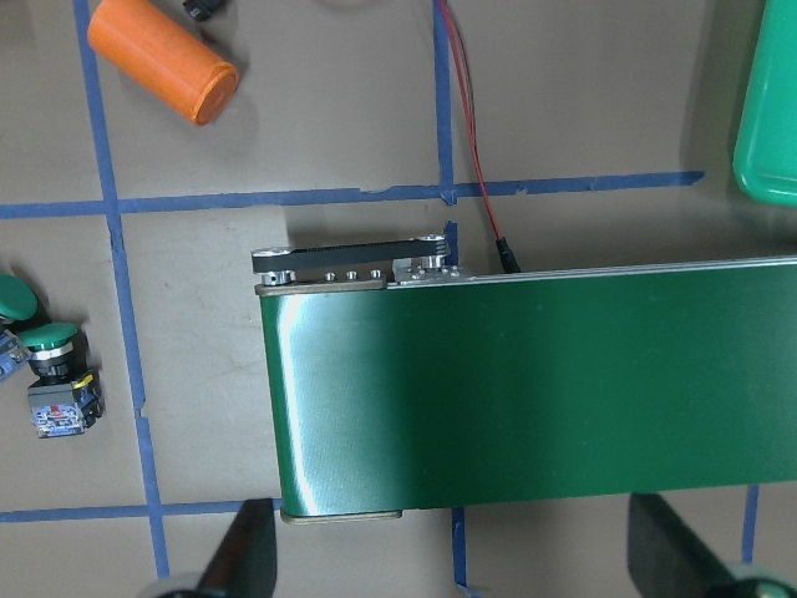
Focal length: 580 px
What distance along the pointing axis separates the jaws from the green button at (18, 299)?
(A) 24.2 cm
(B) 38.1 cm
A
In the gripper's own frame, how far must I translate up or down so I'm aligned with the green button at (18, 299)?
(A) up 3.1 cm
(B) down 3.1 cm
A
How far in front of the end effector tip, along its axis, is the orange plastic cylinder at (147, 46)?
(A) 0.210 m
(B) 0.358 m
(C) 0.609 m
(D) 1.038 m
A
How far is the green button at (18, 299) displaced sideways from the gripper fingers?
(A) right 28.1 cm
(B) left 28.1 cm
B
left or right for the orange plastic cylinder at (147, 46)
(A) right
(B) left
B
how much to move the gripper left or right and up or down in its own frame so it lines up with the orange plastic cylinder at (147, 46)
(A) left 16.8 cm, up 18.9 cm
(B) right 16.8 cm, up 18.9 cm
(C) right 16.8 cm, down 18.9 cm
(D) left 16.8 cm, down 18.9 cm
A
